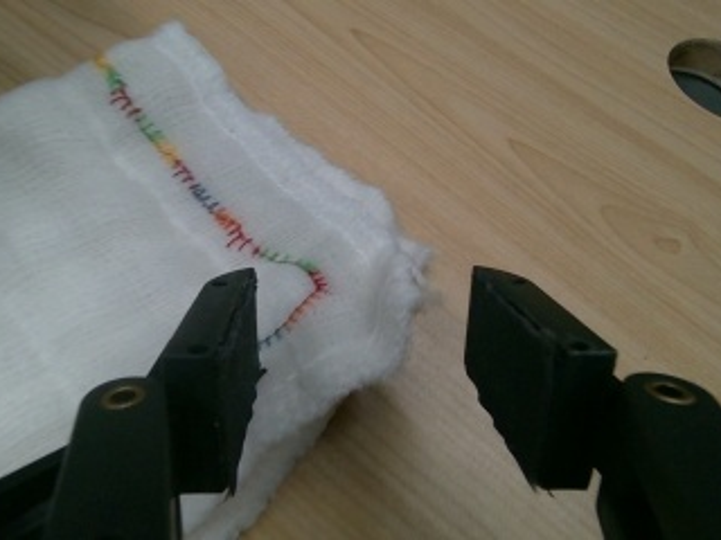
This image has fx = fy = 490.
distance camera to the cloth at <14, 226> (inches) = 5
nearest pick (pixel <25, 55>, pixel <456, 347>) = pixel <456, 347>
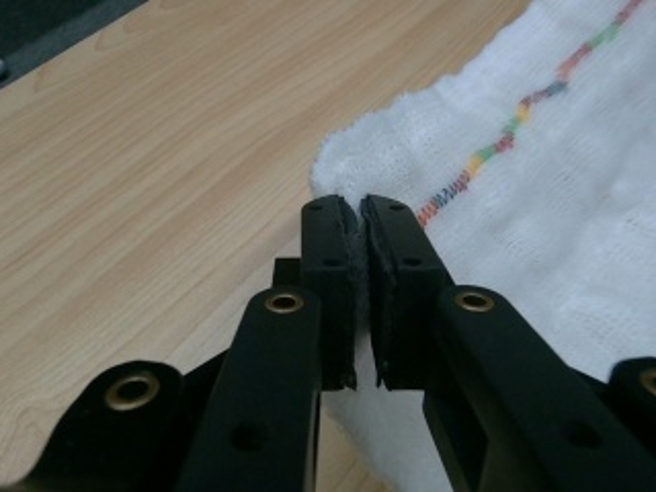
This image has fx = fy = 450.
distance camera to pixel <400, 199> (inches) = 5
nearest pick (pixel <292, 324>, pixel <187, 142>) = pixel <292, 324>
